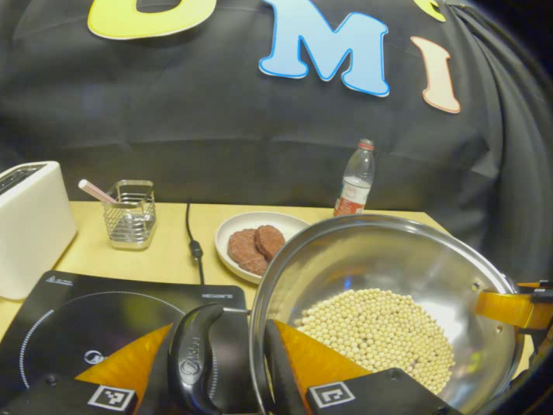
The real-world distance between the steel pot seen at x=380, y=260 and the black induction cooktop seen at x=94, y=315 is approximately 327 millimeters.
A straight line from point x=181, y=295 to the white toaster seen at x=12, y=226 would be 262 millimeters long.
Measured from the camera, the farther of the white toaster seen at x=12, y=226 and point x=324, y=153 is point x=324, y=153.
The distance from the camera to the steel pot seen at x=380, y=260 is 255 millimeters.
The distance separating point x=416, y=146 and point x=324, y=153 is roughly 315 millimeters.
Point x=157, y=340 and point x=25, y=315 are 231 millimeters apart.
